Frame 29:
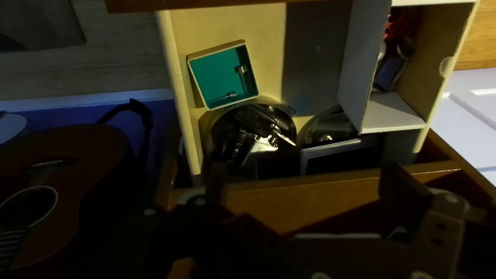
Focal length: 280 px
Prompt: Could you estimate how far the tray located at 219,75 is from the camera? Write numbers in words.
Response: Thirty-five centimetres.

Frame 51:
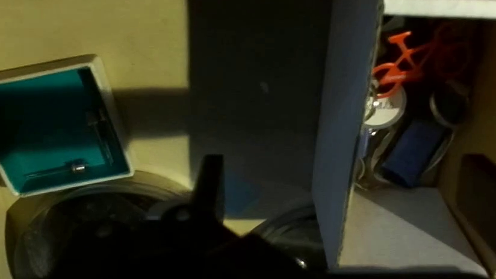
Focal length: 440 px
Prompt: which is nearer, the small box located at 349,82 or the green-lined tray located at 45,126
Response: The small box.

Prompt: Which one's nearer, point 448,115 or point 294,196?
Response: Point 448,115.

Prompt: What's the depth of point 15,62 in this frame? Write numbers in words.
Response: Twenty-four centimetres.

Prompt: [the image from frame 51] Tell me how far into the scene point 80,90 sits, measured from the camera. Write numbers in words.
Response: Twenty-four centimetres.

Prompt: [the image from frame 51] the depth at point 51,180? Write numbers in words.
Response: Twenty-six centimetres.

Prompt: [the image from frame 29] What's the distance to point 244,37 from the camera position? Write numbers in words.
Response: Thirty-three centimetres.

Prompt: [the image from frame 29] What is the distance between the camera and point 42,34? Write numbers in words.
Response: One hundred sixteen centimetres.

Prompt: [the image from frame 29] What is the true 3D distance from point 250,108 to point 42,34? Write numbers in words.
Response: One hundred twenty-two centimetres.

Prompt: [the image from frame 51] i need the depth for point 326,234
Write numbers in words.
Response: Twenty-three centimetres.

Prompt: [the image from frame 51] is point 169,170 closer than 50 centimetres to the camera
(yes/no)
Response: Yes.

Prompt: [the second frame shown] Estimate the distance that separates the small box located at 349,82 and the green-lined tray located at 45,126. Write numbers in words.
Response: Seventeen centimetres.

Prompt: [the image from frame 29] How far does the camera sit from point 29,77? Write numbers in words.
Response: One hundred twenty-seven centimetres.

